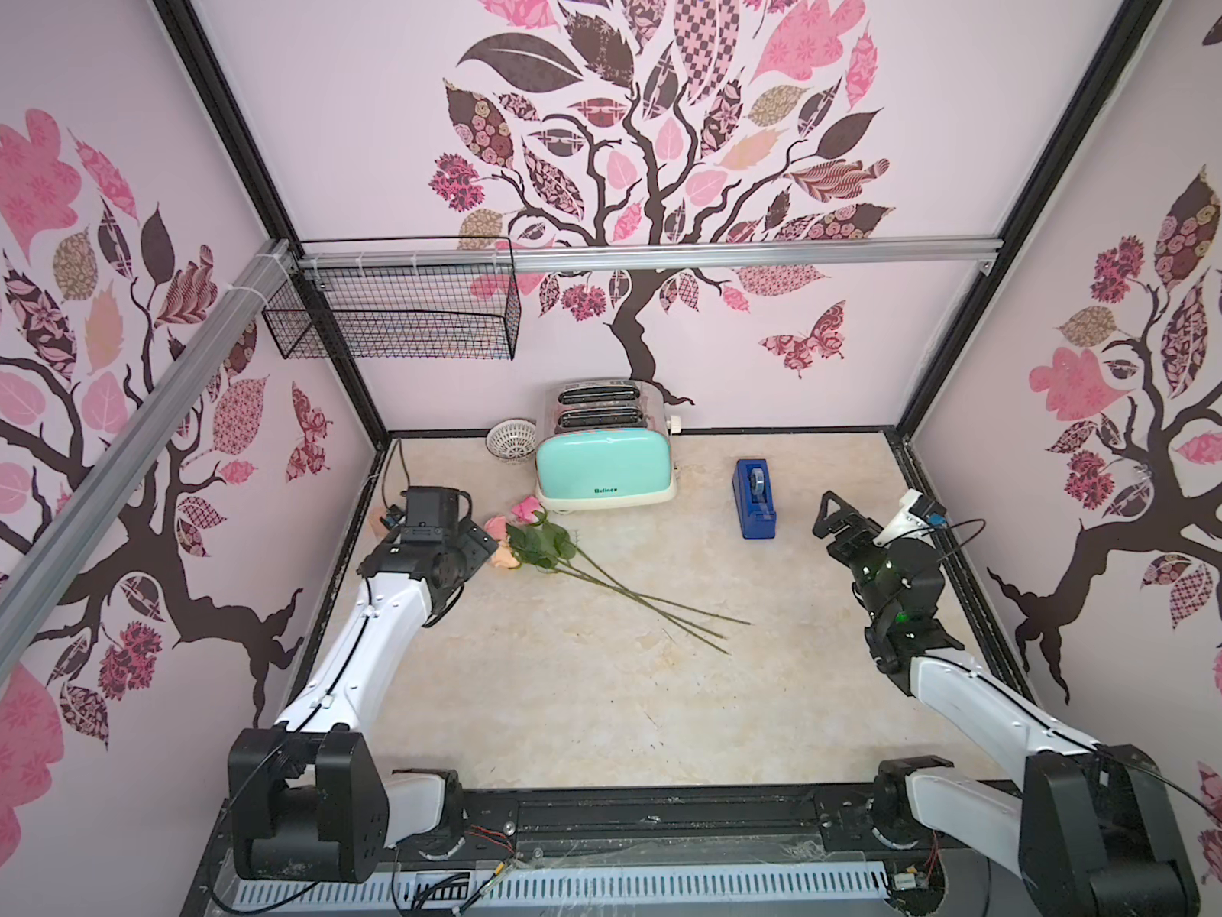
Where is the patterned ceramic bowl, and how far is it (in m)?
(510, 439), 1.190 m
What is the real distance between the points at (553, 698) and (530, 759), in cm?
9.3
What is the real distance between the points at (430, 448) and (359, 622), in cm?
76.1
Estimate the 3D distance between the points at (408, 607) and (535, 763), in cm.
40.5
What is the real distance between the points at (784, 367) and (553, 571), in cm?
64.3
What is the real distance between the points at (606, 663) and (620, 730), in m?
0.107
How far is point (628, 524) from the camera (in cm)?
108.2
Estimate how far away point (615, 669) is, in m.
0.897
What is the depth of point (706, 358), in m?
1.155
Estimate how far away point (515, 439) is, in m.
1.201
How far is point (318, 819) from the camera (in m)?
0.402
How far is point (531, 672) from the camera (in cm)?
90.0
